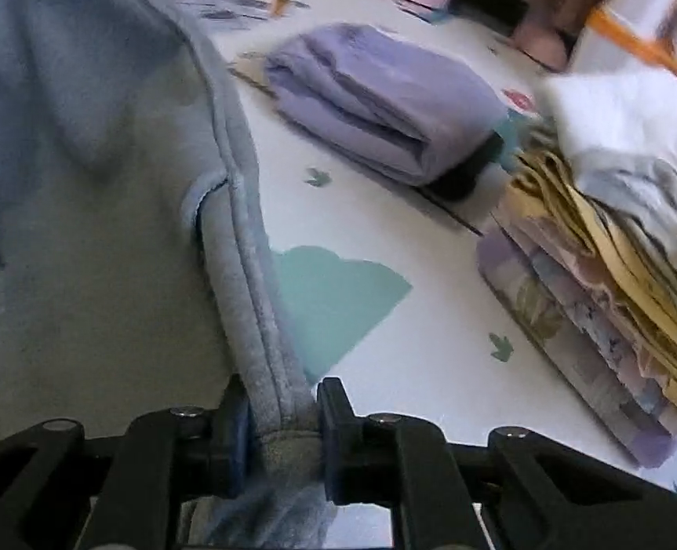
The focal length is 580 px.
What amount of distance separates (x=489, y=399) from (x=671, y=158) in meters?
0.192

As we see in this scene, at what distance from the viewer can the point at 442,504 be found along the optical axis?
0.069 m

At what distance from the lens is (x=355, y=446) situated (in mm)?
98

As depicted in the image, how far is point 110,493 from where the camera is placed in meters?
0.067

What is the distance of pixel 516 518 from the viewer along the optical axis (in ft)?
0.235

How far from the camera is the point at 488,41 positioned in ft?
2.969

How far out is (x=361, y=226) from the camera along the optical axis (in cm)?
43.2

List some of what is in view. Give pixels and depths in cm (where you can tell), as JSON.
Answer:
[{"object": "play mat", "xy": [357, 227], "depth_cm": 43.1}, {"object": "grey sweatpants", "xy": [74, 164]}]

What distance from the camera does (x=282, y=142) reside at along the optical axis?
0.477 metres

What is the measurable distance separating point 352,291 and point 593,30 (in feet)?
1.872

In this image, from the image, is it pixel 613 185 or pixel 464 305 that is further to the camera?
pixel 464 305

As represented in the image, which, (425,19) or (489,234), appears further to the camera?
(425,19)

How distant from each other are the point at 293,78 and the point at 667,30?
2.001 ft

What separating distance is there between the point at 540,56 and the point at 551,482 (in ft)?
3.220

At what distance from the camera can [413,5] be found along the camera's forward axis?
0.918 metres

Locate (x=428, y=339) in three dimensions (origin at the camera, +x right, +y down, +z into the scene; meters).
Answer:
(0.059, 0.042, 0.375)

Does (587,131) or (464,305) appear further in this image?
(464,305)

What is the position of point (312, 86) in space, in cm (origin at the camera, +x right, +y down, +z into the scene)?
(-2.1, -16.1, 48.1)
